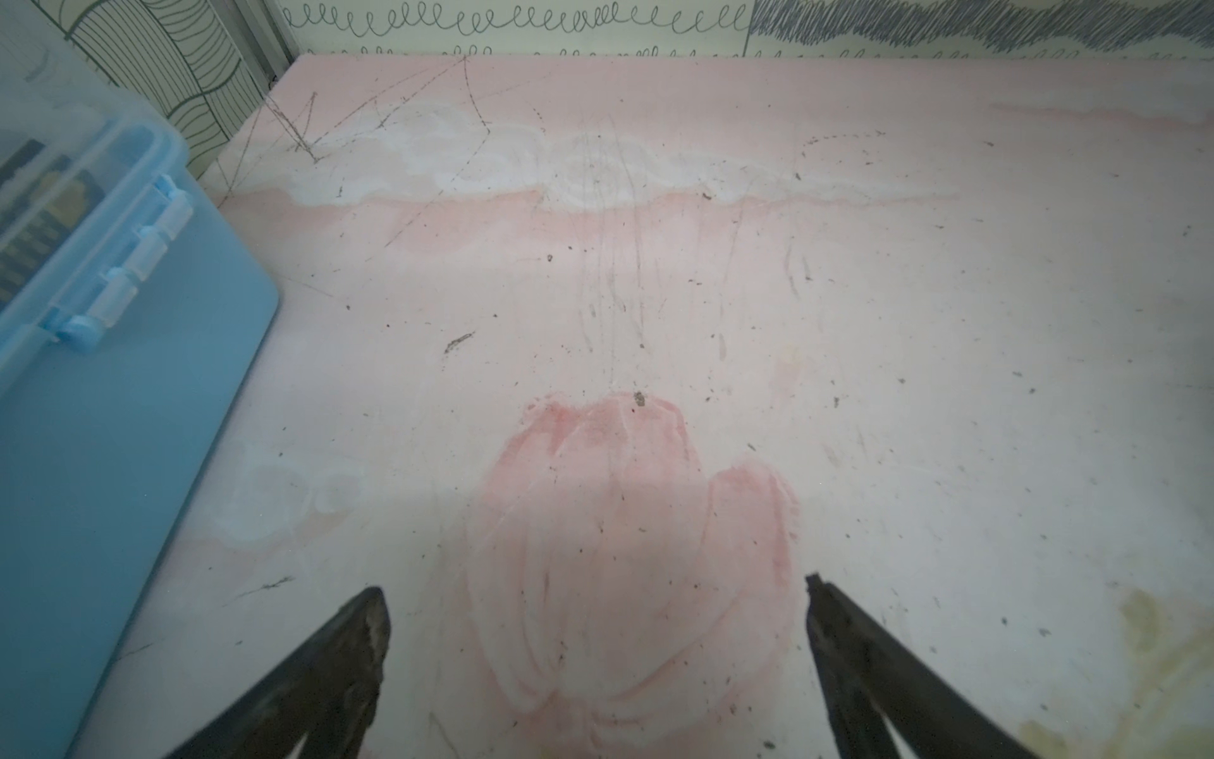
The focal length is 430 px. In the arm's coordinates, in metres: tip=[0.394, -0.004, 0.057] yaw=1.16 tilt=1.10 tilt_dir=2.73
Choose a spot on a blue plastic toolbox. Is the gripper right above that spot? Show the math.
Blue plastic toolbox: pixel (100, 461)
Where the gripper would land: (601, 635)
Offset right in the image ≈ -0.140 m
Offset up in the image ≈ 0.037 m
Image right, in the arm's axes = (cos(yaw), sin(yaw)) = (cos(1.16), sin(1.16)) = (0.399, 0.917)
Image up, in the arm's axes = (-sin(yaw), cos(yaw)) = (-0.917, 0.399)
Move = offset right * image right + offset up * image up = -0.140 * (0.399, 0.917) + 0.037 * (-0.917, 0.399) = (-0.090, -0.114) m
New position = tip + move = (0.394, -0.004) + (-0.090, -0.114) = (0.304, -0.118) m
Length of the move = sqrt((-0.090)^2 + (-0.114)^2) = 0.145 m
Lined up (within 0.02 m)? 0.145 >= 0.02, so no
